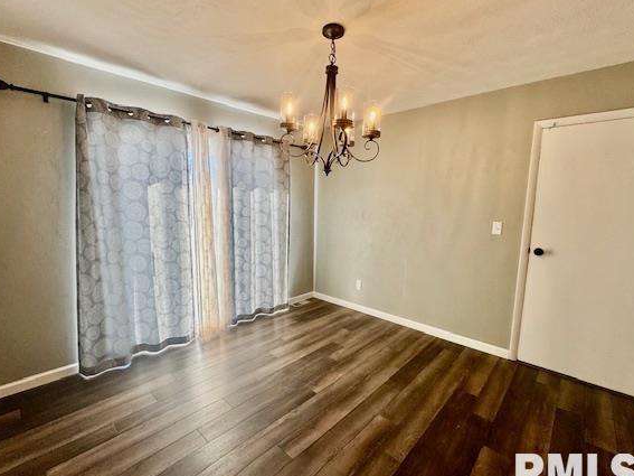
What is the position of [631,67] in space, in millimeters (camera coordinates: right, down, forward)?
(2189, -1180, 1921)

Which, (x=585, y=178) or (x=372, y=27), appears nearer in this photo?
(x=372, y=27)

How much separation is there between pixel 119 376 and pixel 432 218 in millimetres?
3131

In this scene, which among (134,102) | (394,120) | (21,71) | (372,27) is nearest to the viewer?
(372,27)

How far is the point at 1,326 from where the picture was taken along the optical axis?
6.68 feet

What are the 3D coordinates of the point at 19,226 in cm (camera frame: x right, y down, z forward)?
(-204, -7, 206)

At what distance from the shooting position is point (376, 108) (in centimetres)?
166

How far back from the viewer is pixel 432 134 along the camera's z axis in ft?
9.50

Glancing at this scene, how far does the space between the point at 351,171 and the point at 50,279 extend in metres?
3.02

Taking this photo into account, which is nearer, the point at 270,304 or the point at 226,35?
the point at 226,35

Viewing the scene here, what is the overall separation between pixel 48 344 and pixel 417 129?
12.2 ft

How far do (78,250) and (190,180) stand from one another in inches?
39.9

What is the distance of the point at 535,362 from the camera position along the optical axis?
2.41 meters

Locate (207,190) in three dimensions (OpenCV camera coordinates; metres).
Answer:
(-1.05, -0.45, 2.83)

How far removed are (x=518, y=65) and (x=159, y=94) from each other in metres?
2.91

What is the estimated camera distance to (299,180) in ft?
12.6

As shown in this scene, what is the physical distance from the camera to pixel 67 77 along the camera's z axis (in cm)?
217

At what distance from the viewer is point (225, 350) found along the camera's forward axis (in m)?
2.73

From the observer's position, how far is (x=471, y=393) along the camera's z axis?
207 cm

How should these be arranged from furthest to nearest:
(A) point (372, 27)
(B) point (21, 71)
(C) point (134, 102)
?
(C) point (134, 102)
(B) point (21, 71)
(A) point (372, 27)

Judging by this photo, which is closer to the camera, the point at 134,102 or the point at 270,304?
the point at 134,102

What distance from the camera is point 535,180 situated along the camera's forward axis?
234cm

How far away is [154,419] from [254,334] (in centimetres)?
124
